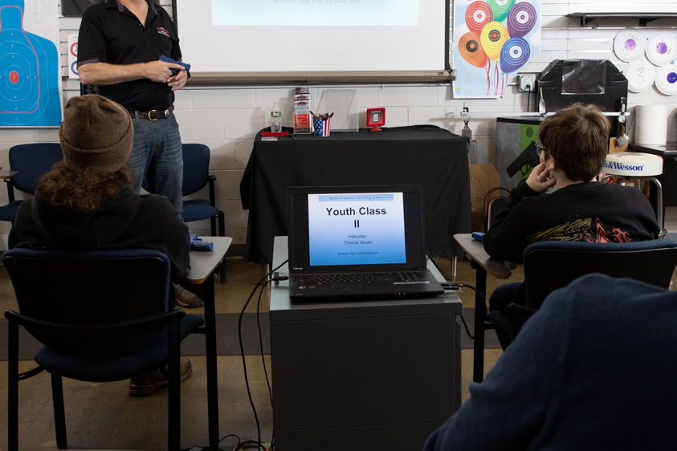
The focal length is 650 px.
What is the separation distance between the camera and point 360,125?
4.76 m

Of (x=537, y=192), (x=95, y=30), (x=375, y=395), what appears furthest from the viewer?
(x=95, y=30)

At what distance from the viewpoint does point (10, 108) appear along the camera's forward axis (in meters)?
4.55

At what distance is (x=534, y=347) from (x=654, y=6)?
187 inches

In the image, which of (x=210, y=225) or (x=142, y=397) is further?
(x=210, y=225)

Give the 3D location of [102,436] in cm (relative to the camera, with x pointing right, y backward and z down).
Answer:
(-85, -242, 76)

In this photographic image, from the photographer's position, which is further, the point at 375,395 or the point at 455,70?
the point at 455,70

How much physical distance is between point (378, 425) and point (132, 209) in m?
0.91

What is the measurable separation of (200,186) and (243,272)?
2.15 feet

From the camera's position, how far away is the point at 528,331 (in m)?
0.70

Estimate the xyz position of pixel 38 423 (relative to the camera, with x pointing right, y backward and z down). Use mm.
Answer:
(-1122, -2525, 740)

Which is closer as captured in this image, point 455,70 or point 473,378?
point 473,378

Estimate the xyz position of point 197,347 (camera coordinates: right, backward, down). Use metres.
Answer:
(-0.66, -3.15, 0.58)

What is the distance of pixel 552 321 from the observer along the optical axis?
657 millimetres

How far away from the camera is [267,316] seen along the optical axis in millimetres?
3807

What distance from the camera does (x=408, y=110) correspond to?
15.6ft

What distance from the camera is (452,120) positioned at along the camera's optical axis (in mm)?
4777

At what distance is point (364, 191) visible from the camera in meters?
1.83

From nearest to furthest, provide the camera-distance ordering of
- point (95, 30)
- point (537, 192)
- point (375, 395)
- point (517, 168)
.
point (375, 395) < point (537, 192) < point (95, 30) < point (517, 168)

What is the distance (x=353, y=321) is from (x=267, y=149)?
254 centimetres

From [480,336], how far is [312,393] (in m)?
0.83

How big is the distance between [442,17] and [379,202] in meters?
3.17

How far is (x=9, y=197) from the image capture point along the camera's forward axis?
14.6 ft
